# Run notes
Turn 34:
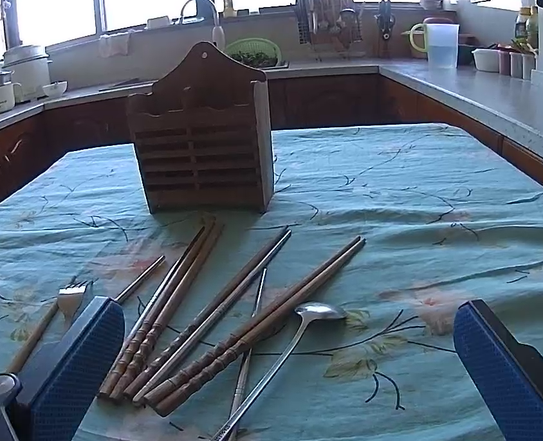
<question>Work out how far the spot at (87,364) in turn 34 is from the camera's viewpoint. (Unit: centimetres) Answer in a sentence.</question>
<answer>The estimated depth of the spot at (87,364) in turn 34 from the camera is 8.3 cm.</answer>
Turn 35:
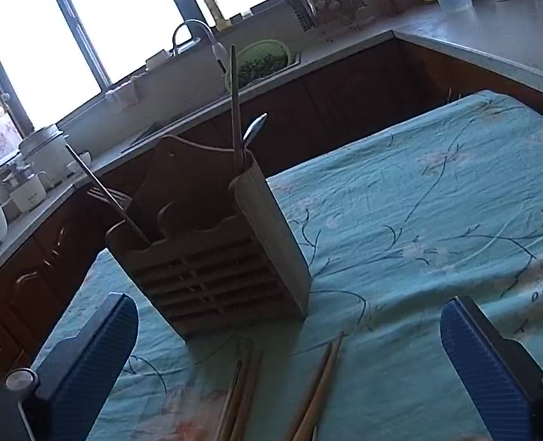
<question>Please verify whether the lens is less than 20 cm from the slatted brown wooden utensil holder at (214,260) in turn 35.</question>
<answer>no</answer>
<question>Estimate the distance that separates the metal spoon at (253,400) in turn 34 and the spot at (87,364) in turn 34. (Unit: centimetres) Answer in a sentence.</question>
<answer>Going straight from the metal spoon at (253,400) in turn 34 to the spot at (87,364) in turn 34 covers 13.0 cm.</answer>
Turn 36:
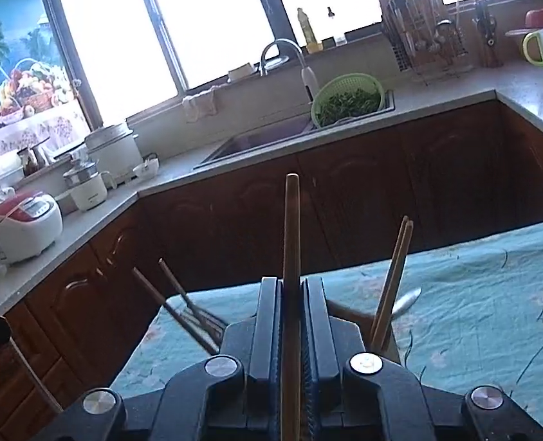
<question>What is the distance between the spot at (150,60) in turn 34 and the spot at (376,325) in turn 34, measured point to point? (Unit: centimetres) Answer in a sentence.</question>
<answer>The direct distance between the spot at (150,60) in turn 34 and the spot at (376,325) in turn 34 works out to 219.8 cm.</answer>
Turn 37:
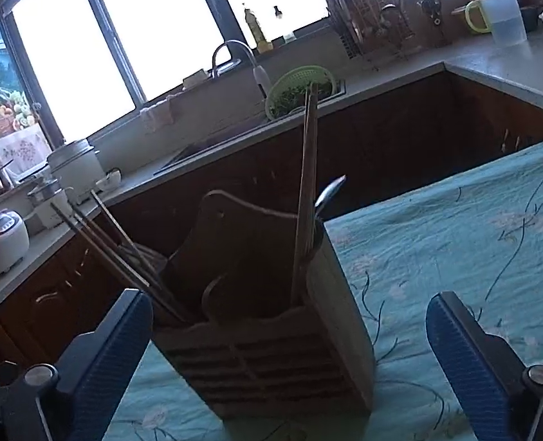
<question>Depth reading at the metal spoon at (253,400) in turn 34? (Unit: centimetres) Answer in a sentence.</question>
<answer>The distance from the camera to the metal spoon at (253,400) in turn 34 comes out to 19.4 cm.</answer>
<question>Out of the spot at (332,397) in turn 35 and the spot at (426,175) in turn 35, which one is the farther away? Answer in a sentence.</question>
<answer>Depth comparison of the spot at (332,397) in turn 35 and the spot at (426,175) in turn 35: the farther is the spot at (426,175) in turn 35.</answer>
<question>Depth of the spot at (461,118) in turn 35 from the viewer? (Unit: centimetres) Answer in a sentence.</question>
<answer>The estimated depth of the spot at (461,118) in turn 35 from the camera is 48.2 cm.</answer>
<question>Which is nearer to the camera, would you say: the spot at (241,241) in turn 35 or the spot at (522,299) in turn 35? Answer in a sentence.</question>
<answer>Checking the spot at (241,241) in turn 35 against the spot at (522,299) in turn 35, the one with less depth is the spot at (522,299) in turn 35.</answer>
